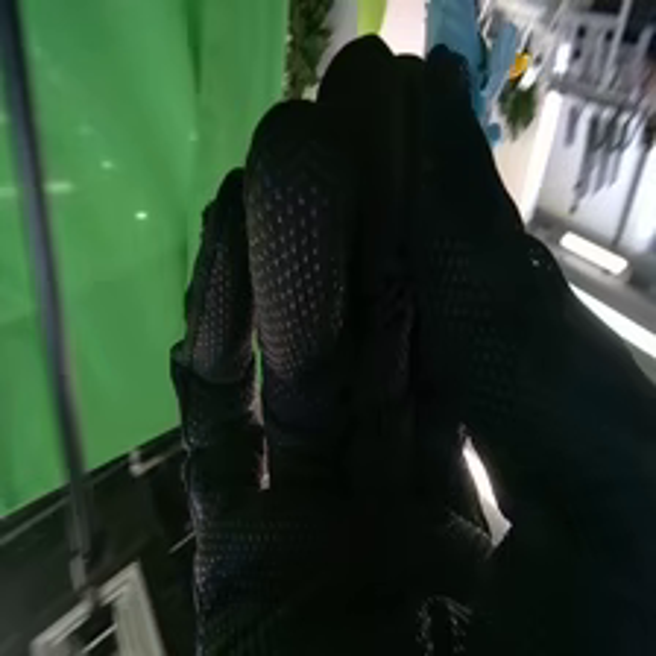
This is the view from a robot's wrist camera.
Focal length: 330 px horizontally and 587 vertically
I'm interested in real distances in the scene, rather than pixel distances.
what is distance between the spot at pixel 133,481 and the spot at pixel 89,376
About 4.2 ft.
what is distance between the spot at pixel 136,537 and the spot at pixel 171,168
About 5.0 ft.
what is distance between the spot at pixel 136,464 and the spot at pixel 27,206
About 7.6 ft.
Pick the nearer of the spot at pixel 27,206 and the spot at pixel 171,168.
The spot at pixel 27,206.
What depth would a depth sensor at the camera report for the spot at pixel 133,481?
About 7.2 ft.
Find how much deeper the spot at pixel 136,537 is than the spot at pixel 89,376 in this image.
About 3.0 ft.
